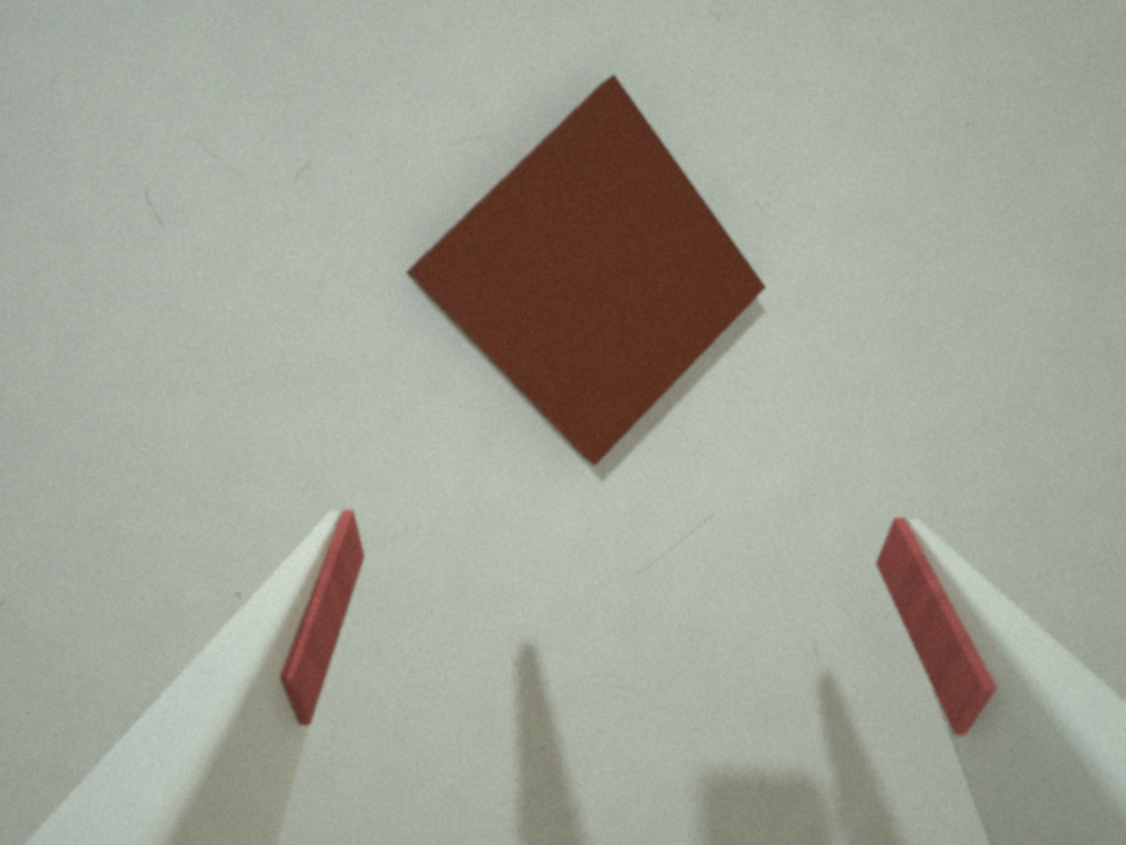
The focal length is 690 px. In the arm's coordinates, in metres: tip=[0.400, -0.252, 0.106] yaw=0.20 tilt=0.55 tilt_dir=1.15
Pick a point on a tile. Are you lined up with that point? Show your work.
Tile: at (592, 273)
Where the gripper would land: (495, 429)
Offset right in the picture ≈ 0.028 m
Offset up in the picture ≈ 0.046 m
Picture right, in the arm's axes = (cos(yaw), sin(yaw)) = (cos(0.20), sin(0.20)) = (0.980, 0.199)
Picture up, in the arm's axes = (-sin(yaw), cos(yaw)) = (-0.199, 0.980)
Move = offset right · picture right + offset up · picture up = 0.028 · (0.980, 0.199) + 0.046 · (-0.199, 0.980) = (0.018, 0.051) m
Target = tip + move = (0.400, -0.252) + (0.018, 0.051) = (0.418, -0.201) m
Distance to move = √(0.018² + 0.051²) = 0.054 m
Lined up (within 0.02 m)? 0.054 ≥ 0.02, so no
